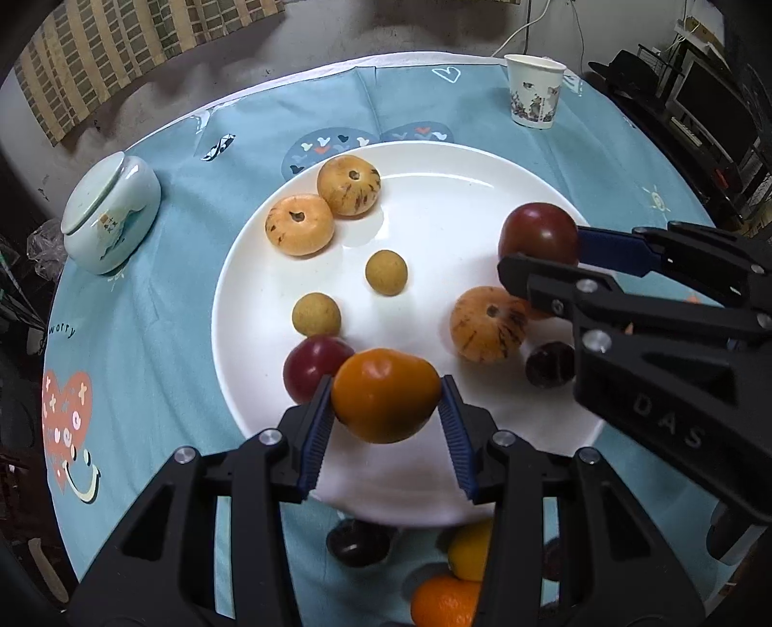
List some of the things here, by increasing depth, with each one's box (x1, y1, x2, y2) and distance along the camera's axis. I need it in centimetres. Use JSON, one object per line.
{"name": "dark purple grape", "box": [326, 518, 396, 568], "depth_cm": 11.2}
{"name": "dark purple grape", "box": [525, 341, 575, 389], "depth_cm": 13.2}
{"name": "yellow fruit", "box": [450, 286, 530, 363], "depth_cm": 13.6}
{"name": "small brown longan", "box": [291, 292, 342, 337], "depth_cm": 15.6}
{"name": "small brown longan", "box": [365, 250, 408, 296], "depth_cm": 16.9}
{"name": "white round plate", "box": [211, 142, 602, 526], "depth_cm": 20.9}
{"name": "white paper cup", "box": [504, 55, 566, 129], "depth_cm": 21.4}

